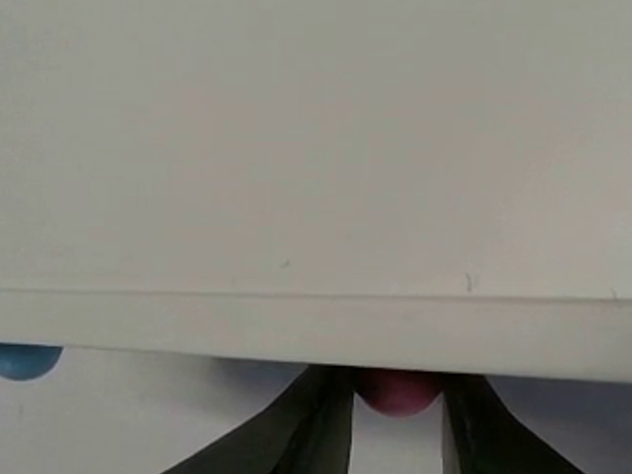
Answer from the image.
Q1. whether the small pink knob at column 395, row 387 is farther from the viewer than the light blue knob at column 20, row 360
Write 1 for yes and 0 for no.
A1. 0

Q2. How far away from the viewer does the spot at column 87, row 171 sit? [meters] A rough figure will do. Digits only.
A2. 0.14

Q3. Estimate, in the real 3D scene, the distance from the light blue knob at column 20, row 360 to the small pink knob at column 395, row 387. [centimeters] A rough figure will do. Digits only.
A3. 11

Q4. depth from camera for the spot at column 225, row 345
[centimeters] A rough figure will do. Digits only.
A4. 12

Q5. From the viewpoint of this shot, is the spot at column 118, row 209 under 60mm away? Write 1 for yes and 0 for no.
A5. 0

